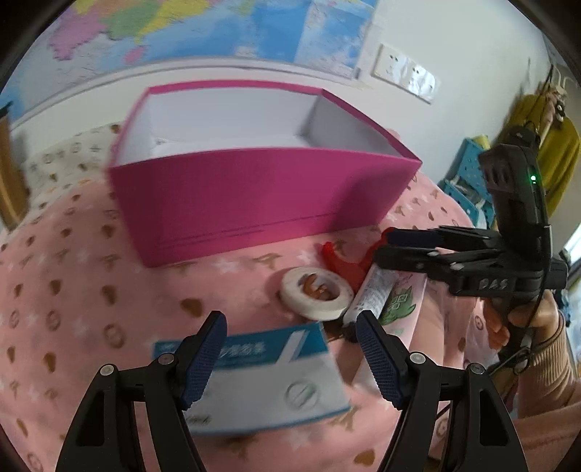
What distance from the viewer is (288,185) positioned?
0.535 feet

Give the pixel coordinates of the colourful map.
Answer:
(217, 32)

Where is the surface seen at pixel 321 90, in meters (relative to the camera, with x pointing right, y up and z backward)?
(0.052, 0.280, -0.308)

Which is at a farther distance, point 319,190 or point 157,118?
point 157,118

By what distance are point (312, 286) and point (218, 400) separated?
111mm

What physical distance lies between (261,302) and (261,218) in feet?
0.223

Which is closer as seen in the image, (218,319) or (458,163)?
(218,319)

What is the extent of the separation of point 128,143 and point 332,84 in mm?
380

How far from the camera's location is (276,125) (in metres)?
0.341

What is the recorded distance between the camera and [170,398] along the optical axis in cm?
5.1

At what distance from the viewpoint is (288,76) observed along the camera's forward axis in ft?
1.001

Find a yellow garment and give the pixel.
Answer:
(555, 153)

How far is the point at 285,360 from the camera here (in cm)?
12.3

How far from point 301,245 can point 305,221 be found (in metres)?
0.025

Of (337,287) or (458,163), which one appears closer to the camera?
(337,287)

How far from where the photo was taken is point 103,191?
19.9 centimetres

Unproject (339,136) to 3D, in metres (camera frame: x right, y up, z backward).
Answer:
(0.076, 0.183, -0.309)

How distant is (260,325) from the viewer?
15.8 centimetres

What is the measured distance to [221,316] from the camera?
10.2cm
